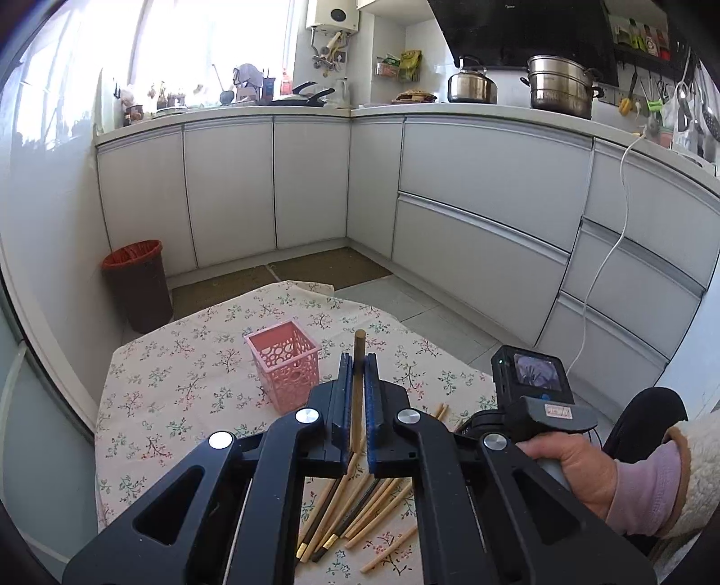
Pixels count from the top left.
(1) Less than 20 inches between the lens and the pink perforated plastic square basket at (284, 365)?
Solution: Yes.
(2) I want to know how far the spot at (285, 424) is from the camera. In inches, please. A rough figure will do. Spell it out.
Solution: Three inches.
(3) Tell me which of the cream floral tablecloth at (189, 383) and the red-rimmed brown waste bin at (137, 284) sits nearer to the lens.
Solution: The cream floral tablecloth.
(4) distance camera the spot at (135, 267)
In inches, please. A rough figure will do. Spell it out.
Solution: Twenty-seven inches.
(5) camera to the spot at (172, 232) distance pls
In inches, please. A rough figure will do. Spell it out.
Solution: Thirty-eight inches.
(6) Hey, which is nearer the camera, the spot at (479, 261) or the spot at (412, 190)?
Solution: The spot at (479, 261).
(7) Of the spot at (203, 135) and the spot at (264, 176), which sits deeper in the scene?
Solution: The spot at (264, 176).
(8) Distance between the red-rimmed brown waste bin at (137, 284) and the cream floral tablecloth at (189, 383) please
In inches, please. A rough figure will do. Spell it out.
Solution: Twenty-five inches.
